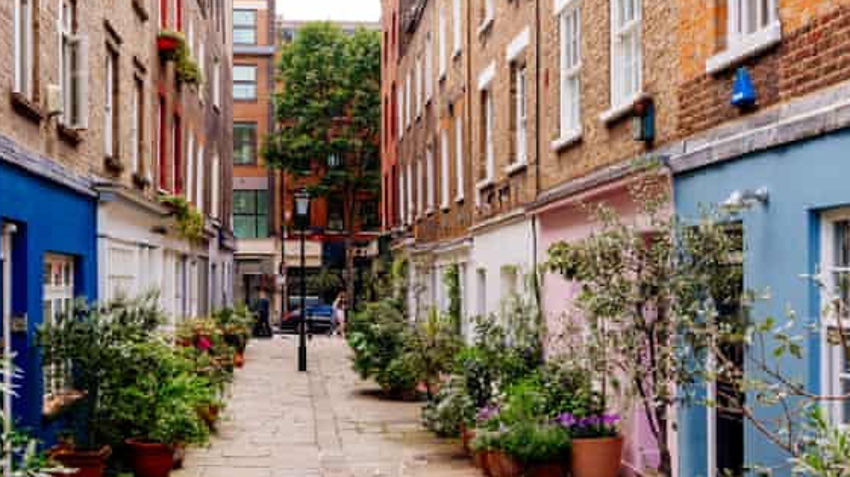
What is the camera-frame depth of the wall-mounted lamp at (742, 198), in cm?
695.3
